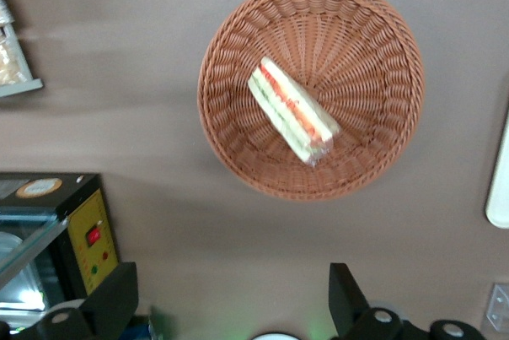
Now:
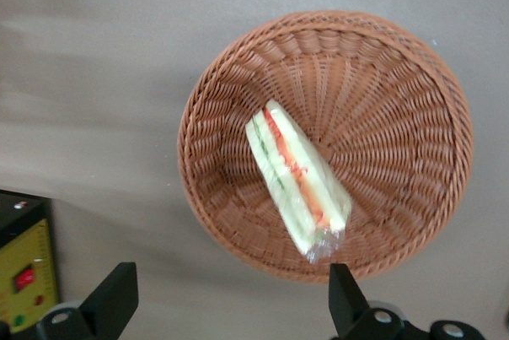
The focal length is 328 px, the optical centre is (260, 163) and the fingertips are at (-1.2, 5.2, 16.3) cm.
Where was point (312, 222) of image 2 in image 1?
[307, 136]
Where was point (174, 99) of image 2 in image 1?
[190, 72]
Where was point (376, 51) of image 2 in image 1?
[337, 4]
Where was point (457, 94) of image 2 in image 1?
[402, 26]
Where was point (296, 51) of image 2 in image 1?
[277, 15]
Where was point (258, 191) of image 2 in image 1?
[265, 135]
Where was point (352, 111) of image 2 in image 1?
[328, 56]
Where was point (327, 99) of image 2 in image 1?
[307, 50]
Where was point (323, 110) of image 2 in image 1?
[305, 59]
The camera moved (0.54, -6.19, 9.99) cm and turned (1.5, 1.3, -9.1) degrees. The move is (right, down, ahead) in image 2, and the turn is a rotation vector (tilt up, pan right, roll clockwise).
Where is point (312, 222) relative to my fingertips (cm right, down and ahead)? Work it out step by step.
In image 1: (307, 136)
Lens distortion: small
Without the rotation = (307, 136) rotated by (-1.5, -1.3, 9.1) degrees = (302, 152)
Disparity in y = 152 - 222 = -70 px
Pixels from centre = 152 - 163 = -11 px
Depth = (focal length * move down - pixels from centre * move ahead) / disparity = (328 * (-6.19) - (-11) * 9.99) / (-70) = (-2030.32 - (-109.89)) / (-70) = -1920.43 / (-70) = 27.4 cm
Right of the camera = (x - centre x) * depth / focal length = (312 - 260) * 27.4 / 328 = 4.3 cm
Down from the camera = (y - centre y) * depth / focal length = (222 - 163) * 27.4 / 328 = 4.9 cm
Offset = (right, down, depth) - fingertips = (4.3, 4.9, 27.4) - (-1.2, 5.2, 16.3) = (5.5, -0.3, 11.1) cm
Would the fingertips close on that exact spot? no
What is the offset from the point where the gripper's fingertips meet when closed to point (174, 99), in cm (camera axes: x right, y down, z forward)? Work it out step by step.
In image 1: (190, 72)
Lens distortion: small
Without the rotation = (190, 72) rotated by (-1.5, -1.3, 9.1) degrees = (197, 70)
Disparity in y = 70 - 99 = -29 px
Pixels from centre = 70 - 163 = -93 px
Depth = (focal length * move down - pixels from centre * move ahead) / disparity = (328 * (-6.19) - (-93) * 9.99) / (-29) = (-2030.32 - (-929.07)) / (-29) = -1101.25 / (-29) = 38.0 cm
Right of the camera = (x - centre x) * depth / focal length = (174 - 260) * 38.0 / 328 = -10.0 cm
Down from the camera = (y - centre y) * depth / focal length = (99 - 163) * 38.0 / 328 = -7.4 cm
Offset = (right, down, depth) - fingertips = (-10.0, -7.4, 38.0) - (-1.2, 5.2, 16.3) = (-8.8, -12.6, 21.7) cm
Would the fingertips close on that exact spot? no
